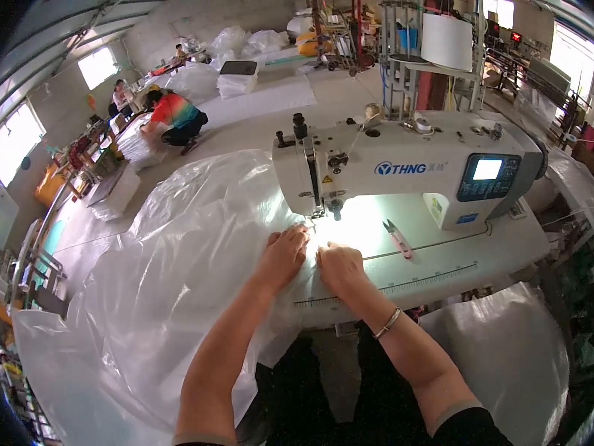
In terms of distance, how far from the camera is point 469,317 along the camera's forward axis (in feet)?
1.77

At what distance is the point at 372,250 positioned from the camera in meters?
0.42

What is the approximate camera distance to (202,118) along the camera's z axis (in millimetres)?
2043

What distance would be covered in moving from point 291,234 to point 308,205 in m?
0.09

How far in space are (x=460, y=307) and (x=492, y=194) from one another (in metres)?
0.46

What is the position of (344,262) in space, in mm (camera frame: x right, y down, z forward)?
(79, 66, 372)

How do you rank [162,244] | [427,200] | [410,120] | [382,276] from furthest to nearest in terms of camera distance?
[427,200] → [382,276] → [162,244] → [410,120]

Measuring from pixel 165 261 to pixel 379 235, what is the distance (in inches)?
16.17

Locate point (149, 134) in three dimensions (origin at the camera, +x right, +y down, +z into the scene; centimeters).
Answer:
(-152.8, -90.8, 185.9)

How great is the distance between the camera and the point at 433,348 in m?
0.26

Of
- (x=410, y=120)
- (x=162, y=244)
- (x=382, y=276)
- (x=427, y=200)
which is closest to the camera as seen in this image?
(x=410, y=120)

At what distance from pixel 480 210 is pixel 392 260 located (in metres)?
0.26

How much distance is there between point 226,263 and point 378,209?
1.120 ft

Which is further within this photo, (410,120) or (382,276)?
(382,276)

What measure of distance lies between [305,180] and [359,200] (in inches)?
8.85

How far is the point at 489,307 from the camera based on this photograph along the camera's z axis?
0.53 meters

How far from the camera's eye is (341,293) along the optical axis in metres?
0.36

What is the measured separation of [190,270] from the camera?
38.9 centimetres

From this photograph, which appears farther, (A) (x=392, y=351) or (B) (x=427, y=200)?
(B) (x=427, y=200)

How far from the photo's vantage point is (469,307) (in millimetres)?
555

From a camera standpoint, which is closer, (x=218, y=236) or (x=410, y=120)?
(x=410, y=120)

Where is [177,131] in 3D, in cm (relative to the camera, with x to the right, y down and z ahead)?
(-122.6, -92.7, 195.9)

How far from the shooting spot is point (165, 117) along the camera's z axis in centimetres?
192.9
